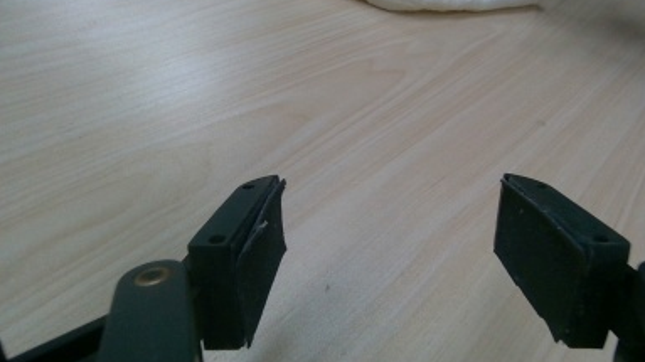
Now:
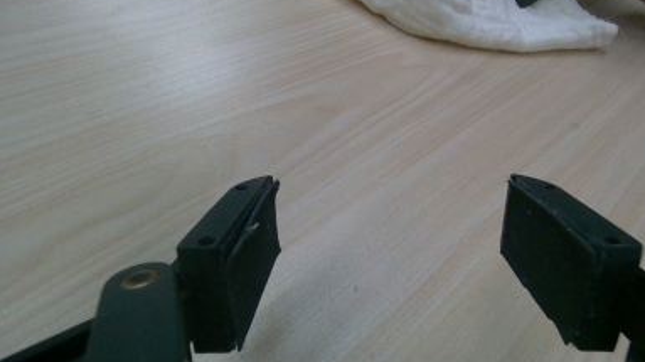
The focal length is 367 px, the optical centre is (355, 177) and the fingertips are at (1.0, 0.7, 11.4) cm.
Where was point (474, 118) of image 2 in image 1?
[443, 119]
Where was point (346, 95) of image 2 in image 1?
[318, 100]
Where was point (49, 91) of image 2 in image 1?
[19, 107]
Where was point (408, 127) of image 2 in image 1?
[379, 129]
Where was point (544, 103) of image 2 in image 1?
[512, 102]
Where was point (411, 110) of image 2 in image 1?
[383, 113]
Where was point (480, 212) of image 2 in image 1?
[450, 209]
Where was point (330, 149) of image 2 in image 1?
[303, 153]
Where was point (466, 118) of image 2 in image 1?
[436, 119]
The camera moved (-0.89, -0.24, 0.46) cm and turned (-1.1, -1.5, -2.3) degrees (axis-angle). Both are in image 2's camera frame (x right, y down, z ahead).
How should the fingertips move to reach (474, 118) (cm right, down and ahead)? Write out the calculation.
Match in image 1: (443, 119)
Lens distortion: small
With the camera's turn undone = (443, 119) rotated by (1.1, 1.5, 2.3) degrees = (456, 115)
Shift in x = 456 - 474 = -18 px
Pixels from centre = 456 - 355 = 101 px
Depth = (focal length * move right - pixels from centre * move ahead) / shift = (367 * (-0.89) - 101 * 0.46) / (-18) = (-326.63 - 46.46) / (-18) = -373.09 / (-18) = 20.7 cm
Right of the camera = (x - centre x) * depth / focal length = (474 - 355) * 20.7 / 367 = 6.7 cm
Down from the camera = (y - centre y) * depth / focal length = (118 - 177) * 20.7 / 367 = -3.3 cm
Offset = (right, down, depth) - fingertips = (6.7, -3.3, 20.7) - (1.0, 0.7, 11.4) = (5.7, -4.0, 9.3) cm
Between the fingers? no
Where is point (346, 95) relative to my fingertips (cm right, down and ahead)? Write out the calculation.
Match in image 1: (318, 100)
Lens distortion: small
With the camera's turn undone = (318, 100) rotated by (1.1, 1.5, 2.3) degrees = (331, 92)
Shift in x = 331 - 346 = -15 px
Pixels from centre = 331 - 355 = -24 px
Depth = (focal length * move right - pixels from centre * move ahead) / shift = (367 * (-0.89) - (-24) * 0.46) / (-15) = (-326.63 - (-11.04)) / (-15) = -315.59 / (-15) = 21.0 cm
Right of the camera = (x - centre x) * depth / focal length = (346 - 355) * 21.0 / 367 = -0.5 cm
Down from the camera = (y - centre y) * depth / focal length = (95 - 177) * 21.0 / 367 = -4.7 cm
Offset = (right, down, depth) - fingertips = (-0.5, -4.7, 21.0) - (1.0, 0.7, 11.4) = (-1.5, -5.4, 9.6) cm
Between the fingers? no
